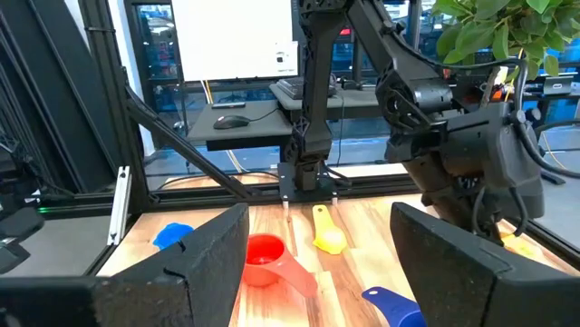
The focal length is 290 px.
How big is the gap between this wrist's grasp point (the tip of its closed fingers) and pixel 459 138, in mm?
236

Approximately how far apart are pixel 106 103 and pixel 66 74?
2.398m

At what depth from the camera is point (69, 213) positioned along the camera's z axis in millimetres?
611

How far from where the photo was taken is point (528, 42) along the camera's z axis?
0.351 meters

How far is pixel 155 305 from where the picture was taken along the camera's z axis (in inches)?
1.85

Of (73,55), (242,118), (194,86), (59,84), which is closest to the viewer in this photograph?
(242,118)

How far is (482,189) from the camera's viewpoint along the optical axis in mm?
315

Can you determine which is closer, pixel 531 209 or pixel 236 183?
pixel 531 209

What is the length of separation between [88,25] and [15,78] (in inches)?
87.27

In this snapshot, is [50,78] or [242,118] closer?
[242,118]

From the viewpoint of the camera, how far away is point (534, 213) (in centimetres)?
30.0

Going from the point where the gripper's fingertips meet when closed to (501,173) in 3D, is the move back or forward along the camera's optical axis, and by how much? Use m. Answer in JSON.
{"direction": "forward", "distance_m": 0.143}

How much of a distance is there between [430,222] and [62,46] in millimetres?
3154

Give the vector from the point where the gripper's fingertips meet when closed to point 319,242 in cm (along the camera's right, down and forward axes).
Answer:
(3.0, 11.7, 39.2)

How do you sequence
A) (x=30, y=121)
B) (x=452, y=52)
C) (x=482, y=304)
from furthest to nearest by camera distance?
1. (x=30, y=121)
2. (x=452, y=52)
3. (x=482, y=304)

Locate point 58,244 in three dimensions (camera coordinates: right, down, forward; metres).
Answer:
(-0.430, 0.147, 0.525)

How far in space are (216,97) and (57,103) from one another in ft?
4.374

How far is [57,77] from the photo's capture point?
227.0 cm

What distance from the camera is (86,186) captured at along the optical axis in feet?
7.727

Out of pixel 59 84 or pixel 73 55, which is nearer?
pixel 59 84

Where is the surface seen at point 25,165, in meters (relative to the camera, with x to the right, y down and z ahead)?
(-0.548, 0.005, 0.589)

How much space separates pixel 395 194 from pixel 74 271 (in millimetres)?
621

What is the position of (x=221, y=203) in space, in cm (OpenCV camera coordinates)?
(-16.1, 8.8, 63.6)

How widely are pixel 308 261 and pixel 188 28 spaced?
116.50 inches

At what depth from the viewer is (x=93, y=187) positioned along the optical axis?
2430 mm

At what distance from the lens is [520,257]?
0.066 metres

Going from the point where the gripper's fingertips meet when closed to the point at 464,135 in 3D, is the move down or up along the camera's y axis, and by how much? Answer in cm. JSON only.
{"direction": "up", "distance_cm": 4.5}
